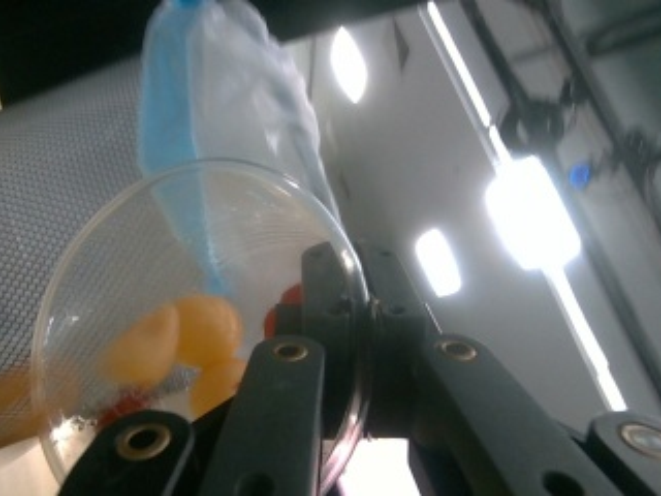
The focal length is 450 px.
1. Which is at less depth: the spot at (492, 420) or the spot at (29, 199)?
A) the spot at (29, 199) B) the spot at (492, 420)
B
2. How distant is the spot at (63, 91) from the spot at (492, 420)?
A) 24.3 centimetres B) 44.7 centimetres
A
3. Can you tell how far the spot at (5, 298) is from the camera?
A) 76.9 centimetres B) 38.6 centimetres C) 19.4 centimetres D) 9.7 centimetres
C
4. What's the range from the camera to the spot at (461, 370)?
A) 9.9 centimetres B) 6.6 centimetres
B
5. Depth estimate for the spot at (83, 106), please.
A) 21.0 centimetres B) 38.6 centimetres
A
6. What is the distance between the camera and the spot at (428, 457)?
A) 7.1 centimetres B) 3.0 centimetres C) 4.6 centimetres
A
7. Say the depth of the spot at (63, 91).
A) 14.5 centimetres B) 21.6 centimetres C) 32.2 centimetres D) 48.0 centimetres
B
